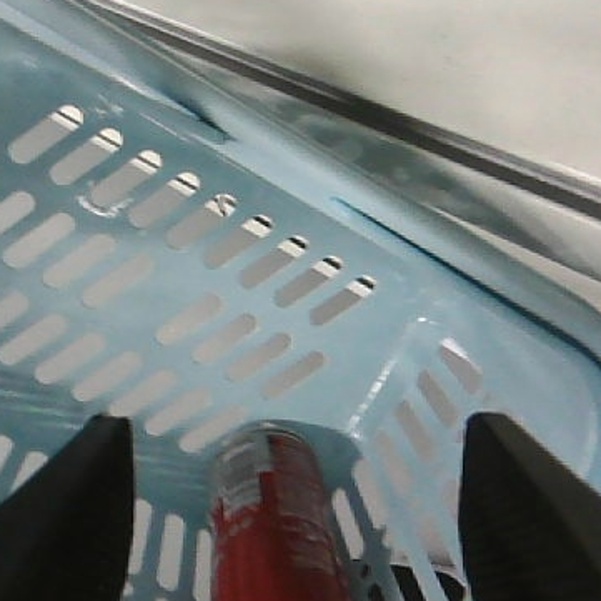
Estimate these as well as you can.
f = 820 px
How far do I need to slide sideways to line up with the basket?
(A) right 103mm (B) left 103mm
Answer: (B)
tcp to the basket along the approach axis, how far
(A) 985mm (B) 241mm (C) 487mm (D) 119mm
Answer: (B)
